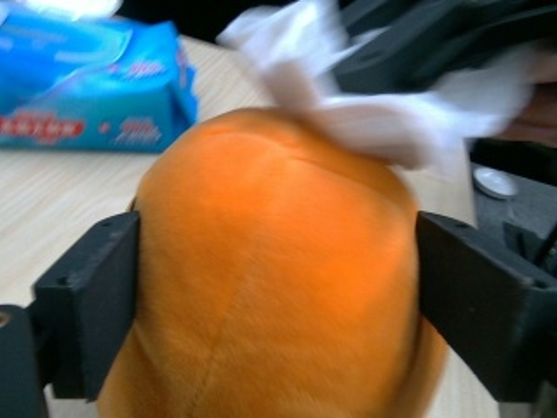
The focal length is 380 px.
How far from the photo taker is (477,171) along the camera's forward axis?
1.667m

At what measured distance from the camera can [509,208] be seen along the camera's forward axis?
1595 mm

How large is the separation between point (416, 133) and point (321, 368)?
0.190 feet

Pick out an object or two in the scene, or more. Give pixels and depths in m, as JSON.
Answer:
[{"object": "orange plush toy", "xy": [275, 262], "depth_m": 0.077}]

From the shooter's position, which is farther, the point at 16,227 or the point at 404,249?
the point at 16,227

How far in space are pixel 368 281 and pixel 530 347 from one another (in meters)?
0.029

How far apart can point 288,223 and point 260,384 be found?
32mm

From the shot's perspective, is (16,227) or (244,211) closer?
(244,211)

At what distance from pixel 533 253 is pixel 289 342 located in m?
1.617

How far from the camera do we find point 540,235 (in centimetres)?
150.5

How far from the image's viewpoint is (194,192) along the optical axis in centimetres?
8.2

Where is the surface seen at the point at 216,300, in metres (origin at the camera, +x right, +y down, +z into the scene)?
(-0.013, 0.019, 0.077)

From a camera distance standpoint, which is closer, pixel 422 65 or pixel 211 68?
pixel 422 65

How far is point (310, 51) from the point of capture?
0.086 m

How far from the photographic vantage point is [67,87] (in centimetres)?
23.6

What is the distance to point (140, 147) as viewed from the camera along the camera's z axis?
0.279 m

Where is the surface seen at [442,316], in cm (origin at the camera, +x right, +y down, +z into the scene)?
(3.7, 2.4, 8.9)

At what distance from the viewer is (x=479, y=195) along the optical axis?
1.622 metres
